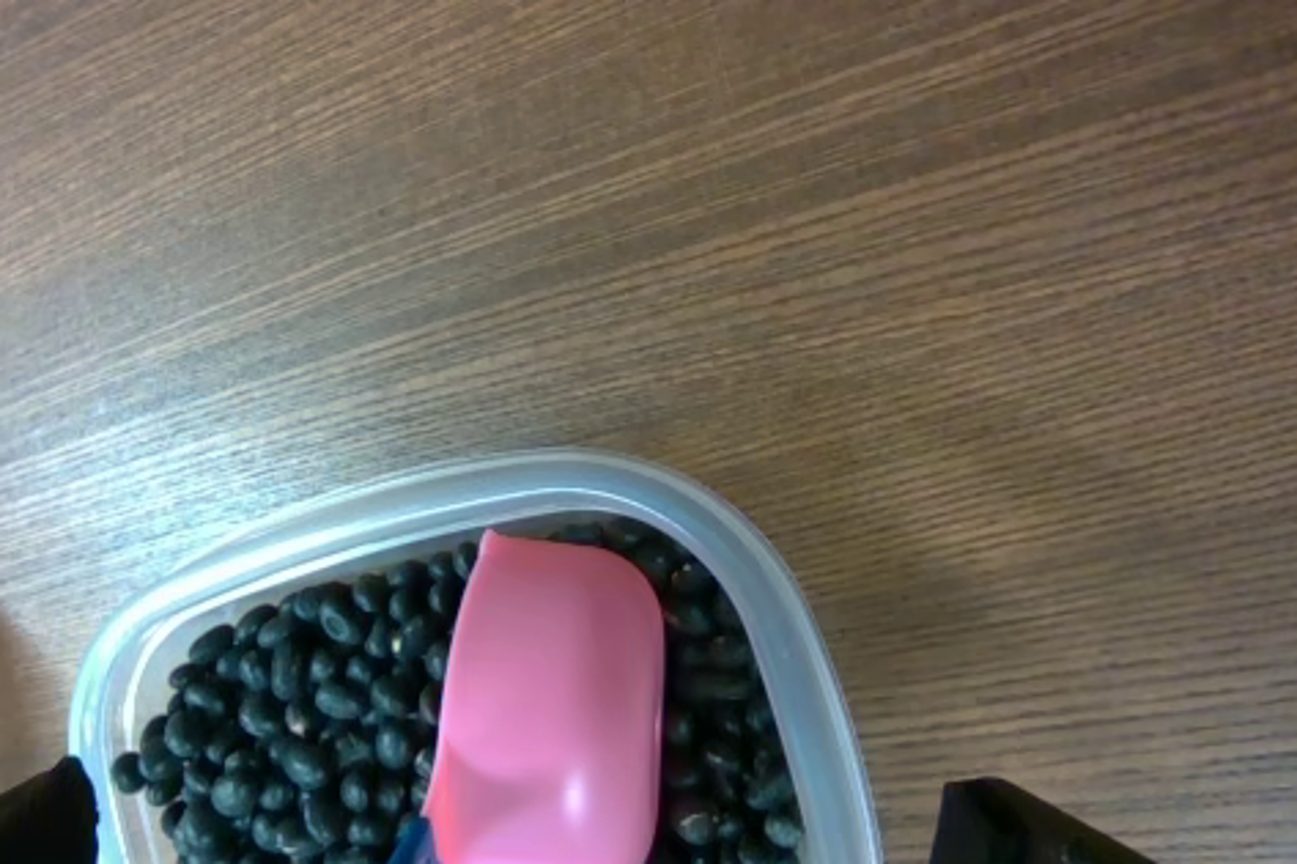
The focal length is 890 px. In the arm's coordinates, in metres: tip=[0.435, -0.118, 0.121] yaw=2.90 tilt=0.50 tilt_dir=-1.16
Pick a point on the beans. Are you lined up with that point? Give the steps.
Beans: at (250, 736)
Where the gripper would land: (660, 662)
Offset right in the image ≈ -0.091 m
Offset up in the image ≈ -0.024 m
Image right, in the arm's axes = (cos(yaw), sin(yaw)) = (cos(2.90), sin(2.90)) = (-0.971, 0.239)
Image up, in the arm's axes = (-sin(yaw), cos(yaw)) = (-0.239, -0.971)
Move = offset right * image right + offset up * image up = -0.091 * (-0.971, 0.239) + (-0.024) * (-0.239, -0.971) = (0.094, 0.002) m
Target = tip + move = (0.435, -0.118) + (0.094, 0.002) = (0.529, -0.116) m
Length of the move = sqrt(0.094^2 + 0.002^2) = 0.094 m
Lined up (within 0.02 m)? 0.094 >= 0.02, so no
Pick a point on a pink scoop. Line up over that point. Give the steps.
Pink scoop: at (544, 717)
Where the gripper would land: (660, 662)
Offset right in the image ≈ -0.018 m
Offset up in the image ≈ -0.007 m
Image right, in the arm's axes = (cos(yaw), sin(yaw)) = (cos(2.90), sin(2.90)) = (-0.971, 0.239)
Image up, in the arm's axes = (-sin(yaw), cos(yaw)) = (-0.239, -0.971)
Move = offset right * image right + offset up * image up = -0.018 * (-0.971, 0.239) + (-0.007) * (-0.239, -0.971) = (0.019, 0.002) m
Target = tip + move = (0.435, -0.118) + (0.019, 0.002) = (0.454, -0.116) m
Length of the move = sqrt(0.019^2 + 0.002^2) = 0.019 m
Already lined up (within 0.02 m)? 0.019 < 0.02, so yes
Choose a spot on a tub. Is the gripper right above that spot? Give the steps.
Tub: at (834, 755)
Where the gripper would land: (660, 662)
Offset right in the image ≈ 0.031 m
Offset up in the image ≈ -0.010 m
Image right, in the arm's axes = (cos(yaw), sin(yaw)) = (cos(2.90), sin(2.90)) = (-0.971, 0.239)
Image up, in the arm's axes = (-sin(yaw), cos(yaw)) = (-0.239, -0.971)
Move = offset right * image right + offset up * image up = 0.031 * (-0.971, 0.239) + (-0.010) * (-0.239, -0.971) = (-0.028, 0.017) m
Target = tip + move = (0.435, -0.118) + (-0.028, 0.017) = (0.407, -0.101) m
Length of the move = sqrt((-0.028)^2 + 0.017^2) = 0.033 m
Lined up (within 0.02 m)? 0.033 >= 0.02, so no
